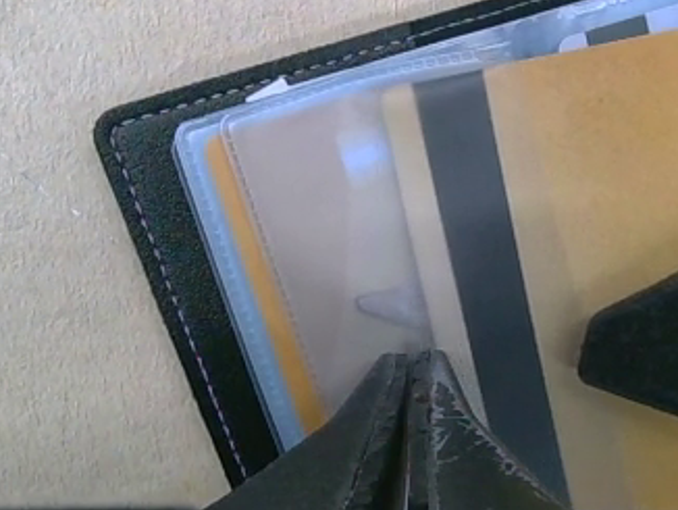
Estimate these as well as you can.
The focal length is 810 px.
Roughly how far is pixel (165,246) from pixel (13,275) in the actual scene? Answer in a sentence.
Measured in 3D, the distance from pixel (165,246) to pixel (13,275) is 0.027 metres.
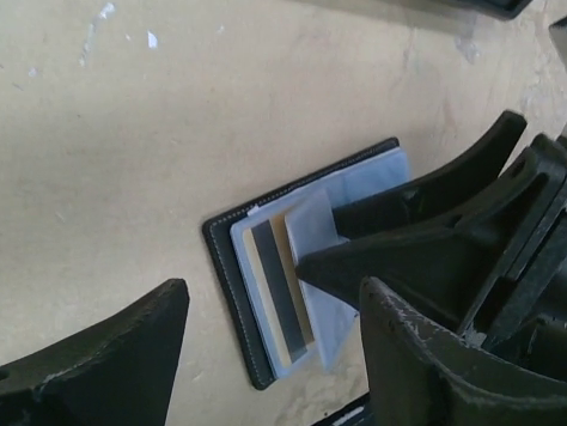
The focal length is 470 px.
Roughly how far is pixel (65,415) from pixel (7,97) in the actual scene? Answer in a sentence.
Measured in 3D, the distance from pixel (65,415) to pixel (7,97) is 0.152 metres.
